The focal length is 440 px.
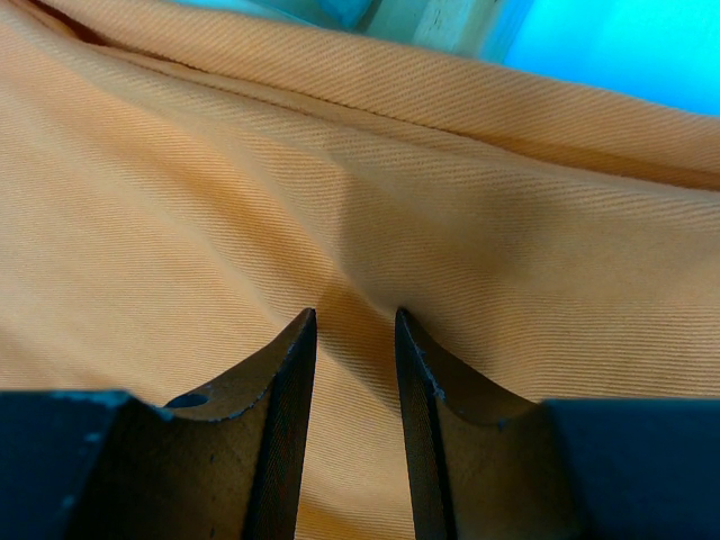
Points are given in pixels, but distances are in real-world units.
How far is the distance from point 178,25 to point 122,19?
21 millimetres

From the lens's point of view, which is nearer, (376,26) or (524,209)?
(524,209)

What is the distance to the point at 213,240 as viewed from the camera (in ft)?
0.591

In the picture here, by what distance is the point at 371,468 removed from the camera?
0.178 metres

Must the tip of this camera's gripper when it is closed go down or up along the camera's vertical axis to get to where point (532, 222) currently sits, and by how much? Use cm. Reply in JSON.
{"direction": "up", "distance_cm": 3.0}

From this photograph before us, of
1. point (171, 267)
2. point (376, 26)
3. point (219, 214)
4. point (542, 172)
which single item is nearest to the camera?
point (542, 172)

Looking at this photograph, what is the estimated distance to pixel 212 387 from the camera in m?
0.085

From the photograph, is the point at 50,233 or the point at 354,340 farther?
the point at 50,233

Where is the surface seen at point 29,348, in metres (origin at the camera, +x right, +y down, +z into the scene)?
(-0.185, 0.044, 0.243)

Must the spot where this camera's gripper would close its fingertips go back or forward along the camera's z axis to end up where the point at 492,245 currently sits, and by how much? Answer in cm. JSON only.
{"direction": "back", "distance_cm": 2.7}

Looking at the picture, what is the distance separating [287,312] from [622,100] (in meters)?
0.128

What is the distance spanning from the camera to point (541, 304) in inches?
5.34

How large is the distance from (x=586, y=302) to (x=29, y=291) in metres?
0.266

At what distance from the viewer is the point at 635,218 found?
9.9 cm

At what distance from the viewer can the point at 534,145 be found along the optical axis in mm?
111

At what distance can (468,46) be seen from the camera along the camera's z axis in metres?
0.103

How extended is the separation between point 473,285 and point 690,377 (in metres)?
0.069

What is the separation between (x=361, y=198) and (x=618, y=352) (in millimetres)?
91

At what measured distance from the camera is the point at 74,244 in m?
0.217

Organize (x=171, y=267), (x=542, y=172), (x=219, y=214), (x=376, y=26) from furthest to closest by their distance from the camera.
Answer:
(x=171, y=267)
(x=219, y=214)
(x=376, y=26)
(x=542, y=172)

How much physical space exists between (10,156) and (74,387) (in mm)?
123

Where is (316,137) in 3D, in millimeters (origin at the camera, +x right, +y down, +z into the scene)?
(-11, -33, 112)

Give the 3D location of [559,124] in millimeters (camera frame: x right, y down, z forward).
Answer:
(49, -36, 108)

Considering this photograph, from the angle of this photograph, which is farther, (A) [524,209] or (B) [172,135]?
(B) [172,135]

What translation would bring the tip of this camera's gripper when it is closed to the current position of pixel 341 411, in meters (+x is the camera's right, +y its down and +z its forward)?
(-0.005, 0.040, 0.030)

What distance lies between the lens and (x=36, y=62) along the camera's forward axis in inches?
7.65

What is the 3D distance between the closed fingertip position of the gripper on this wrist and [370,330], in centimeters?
1.6
